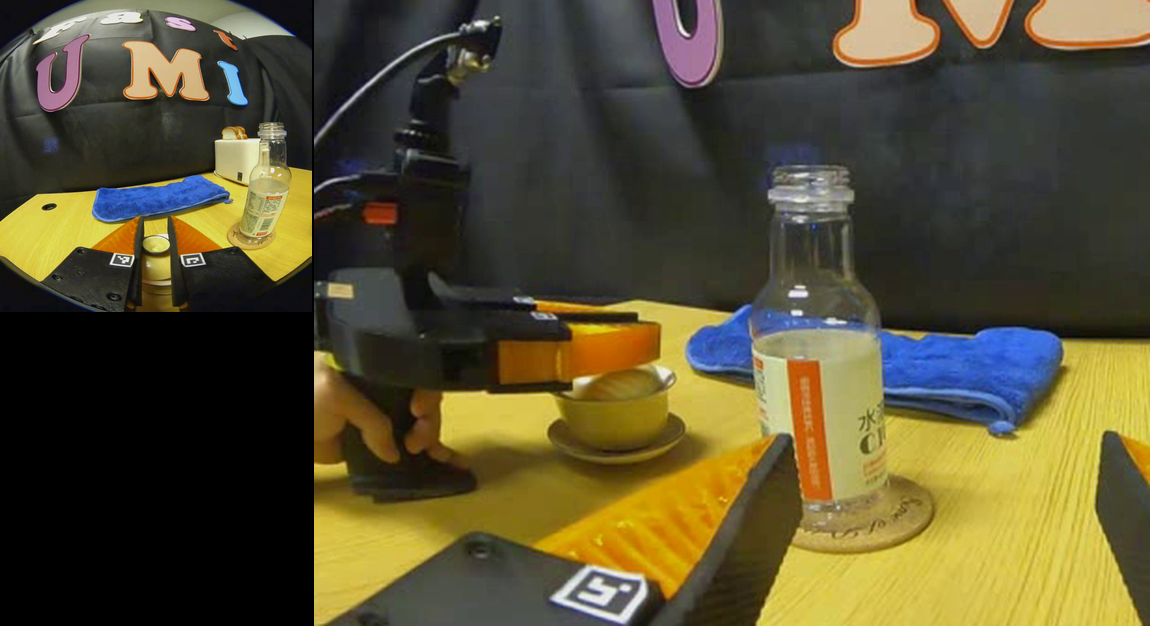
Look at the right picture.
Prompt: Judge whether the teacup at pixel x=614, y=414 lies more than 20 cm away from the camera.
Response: Yes

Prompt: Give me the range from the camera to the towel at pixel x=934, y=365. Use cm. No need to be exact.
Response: The camera is 46 cm from the towel at pixel x=934, y=365.

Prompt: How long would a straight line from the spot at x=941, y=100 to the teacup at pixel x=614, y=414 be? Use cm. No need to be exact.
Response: Around 47 cm.

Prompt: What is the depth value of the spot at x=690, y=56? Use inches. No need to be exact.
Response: It's about 29 in away.

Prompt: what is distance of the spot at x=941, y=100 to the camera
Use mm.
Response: That's 552 mm.

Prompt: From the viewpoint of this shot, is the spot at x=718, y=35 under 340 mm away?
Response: No

